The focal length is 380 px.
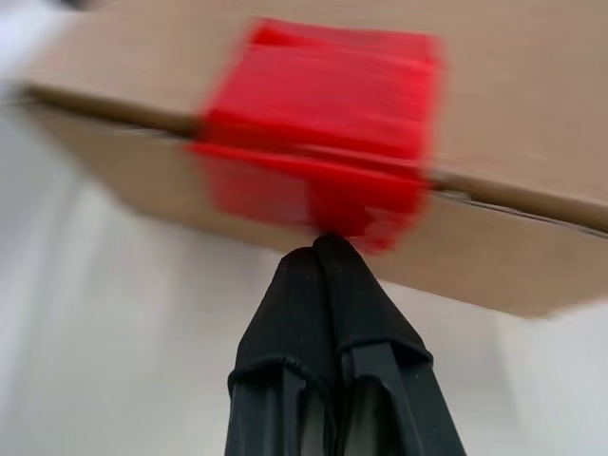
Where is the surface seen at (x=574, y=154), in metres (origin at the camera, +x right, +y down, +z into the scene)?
(0.056, -0.014, 0.074)

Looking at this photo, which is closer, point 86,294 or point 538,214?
point 538,214

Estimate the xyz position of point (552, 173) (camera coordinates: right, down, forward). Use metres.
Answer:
(0.050, -0.010, 0.071)

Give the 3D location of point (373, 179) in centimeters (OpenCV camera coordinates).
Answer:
(1.5, -0.9, 7.1)

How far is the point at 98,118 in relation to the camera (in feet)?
0.278

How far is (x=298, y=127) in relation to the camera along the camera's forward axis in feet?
0.235

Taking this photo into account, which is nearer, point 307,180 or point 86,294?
point 307,180

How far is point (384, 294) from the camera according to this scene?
0.067 meters

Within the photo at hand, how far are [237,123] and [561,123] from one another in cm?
6.8

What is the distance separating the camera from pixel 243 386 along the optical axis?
5.7cm

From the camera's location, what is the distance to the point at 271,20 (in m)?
0.094

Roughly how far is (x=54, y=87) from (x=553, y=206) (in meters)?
0.108

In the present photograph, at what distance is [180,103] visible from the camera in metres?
0.082

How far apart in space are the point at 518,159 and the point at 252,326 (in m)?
0.061

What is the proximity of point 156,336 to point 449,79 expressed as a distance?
12.2 cm

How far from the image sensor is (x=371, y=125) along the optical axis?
7.2 cm

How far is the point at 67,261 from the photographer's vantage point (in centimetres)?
15.2

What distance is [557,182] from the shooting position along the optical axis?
0.231 feet

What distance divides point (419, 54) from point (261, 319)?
7.0cm

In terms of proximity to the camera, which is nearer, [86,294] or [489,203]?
[489,203]

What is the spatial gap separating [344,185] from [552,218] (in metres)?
0.042
